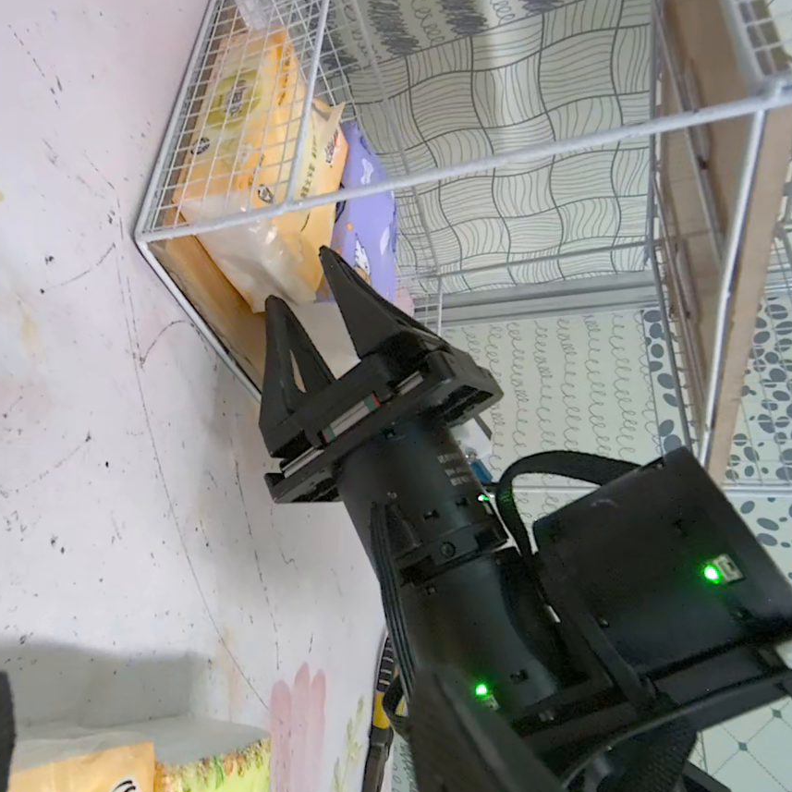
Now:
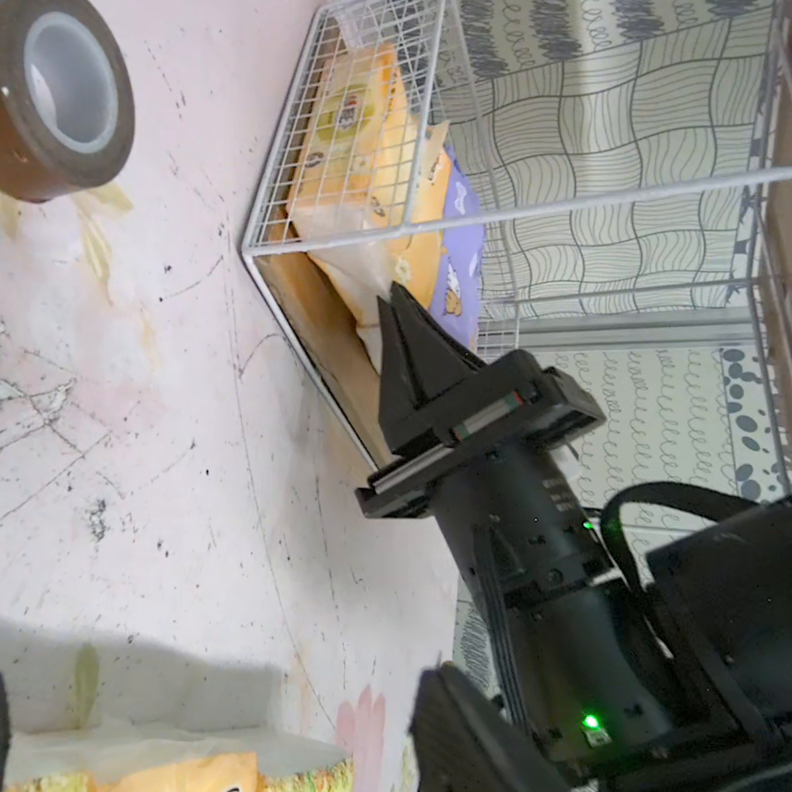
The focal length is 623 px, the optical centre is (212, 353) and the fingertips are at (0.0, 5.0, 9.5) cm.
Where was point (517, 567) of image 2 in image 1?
[411, 543]
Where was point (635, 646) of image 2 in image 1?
[522, 612]
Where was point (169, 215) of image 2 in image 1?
[48, 205]
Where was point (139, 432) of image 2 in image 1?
[22, 429]
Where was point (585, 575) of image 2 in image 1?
[477, 546]
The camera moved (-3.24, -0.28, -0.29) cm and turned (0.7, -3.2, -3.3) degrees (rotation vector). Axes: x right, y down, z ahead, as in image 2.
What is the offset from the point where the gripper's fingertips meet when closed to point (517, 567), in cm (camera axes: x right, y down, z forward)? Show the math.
Same point in image 1: (411, 543)
Lens distortion: small
With the camera's turn undone = (411, 543) rotated by (-0.7, 3.2, 3.3) degrees = (439, 568)
Parallax in x = 439 - 517 = -78 px
Pixels from centre = 439 - 212 = 227 px
Depth = (focal length * move right - pixels from centre * move ahead) / parallax = (623 * (-3.24) - 227 * (-0.29)) / (-78) = (-2018.52 - (-65.83)) / (-78) = -1952.69 / (-78) = 25.0 cm
Right of the camera: about 12.3 cm
Down from the camera: about 8.1 cm
Offset = (right, down, depth) - fingertips = (12.3, 8.1, 25.0) - (0.0, 5.0, 9.5) = (12.3, 3.1, 15.5) cm
Would closing now pinch that exact spot? no
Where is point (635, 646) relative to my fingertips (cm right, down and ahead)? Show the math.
Same point in image 1: (522, 612)
Lens distortion: small
With the camera's turn undone = (522, 612) rotated by (-0.7, 3.2, 3.3) degrees = (552, 648)
Parallax in x = 552 - 635 = -83 px
Pixels from centre = 552 - 212 = 340 px
Depth = (focal length * move right - pixels from centre * move ahead) / parallax = (623 * (-3.24) - 340 * (-0.29)) / (-83) = (-2018.52 - (-98.6)) / (-83) = -1919.92 / (-83) = 23.1 cm
Right of the camera: about 15.7 cm
Down from the camera: about 10.2 cm
Offset = (right, down, depth) - fingertips = (15.7, 10.2, 23.1) - (0.0, 5.0, 9.5) = (15.7, 5.2, 13.6) cm
Would closing now pinch that exact spot? no
